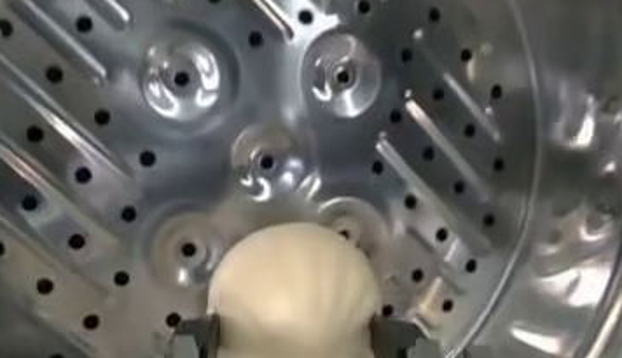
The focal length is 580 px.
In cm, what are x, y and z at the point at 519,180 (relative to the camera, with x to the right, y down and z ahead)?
(10.0, 0.1, 28.8)

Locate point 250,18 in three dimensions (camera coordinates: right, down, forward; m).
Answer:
(-0.026, -0.068, 0.245)

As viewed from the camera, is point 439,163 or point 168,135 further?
point 439,163

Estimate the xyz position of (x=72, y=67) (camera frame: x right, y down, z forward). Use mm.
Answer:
(-95, -44, 224)

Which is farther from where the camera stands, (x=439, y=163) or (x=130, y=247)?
(x=439, y=163)

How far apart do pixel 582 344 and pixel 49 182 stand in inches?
8.81

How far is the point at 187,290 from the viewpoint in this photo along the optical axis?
0.817 feet

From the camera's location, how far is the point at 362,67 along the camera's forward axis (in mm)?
263

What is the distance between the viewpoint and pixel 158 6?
233mm

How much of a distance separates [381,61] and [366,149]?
40 mm

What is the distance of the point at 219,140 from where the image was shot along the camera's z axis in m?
0.246

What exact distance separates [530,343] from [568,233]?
5.3 cm

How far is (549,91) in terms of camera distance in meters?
0.281

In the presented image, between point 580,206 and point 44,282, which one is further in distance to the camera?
point 580,206

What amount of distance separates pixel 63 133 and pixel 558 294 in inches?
8.68

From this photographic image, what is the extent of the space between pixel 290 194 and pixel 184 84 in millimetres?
66

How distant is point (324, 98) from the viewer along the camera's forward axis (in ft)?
0.848

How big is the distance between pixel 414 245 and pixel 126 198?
134mm

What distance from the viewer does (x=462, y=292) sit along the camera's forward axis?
0.936 ft

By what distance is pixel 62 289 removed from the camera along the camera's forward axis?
0.229m

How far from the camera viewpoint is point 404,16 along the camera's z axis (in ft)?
0.883
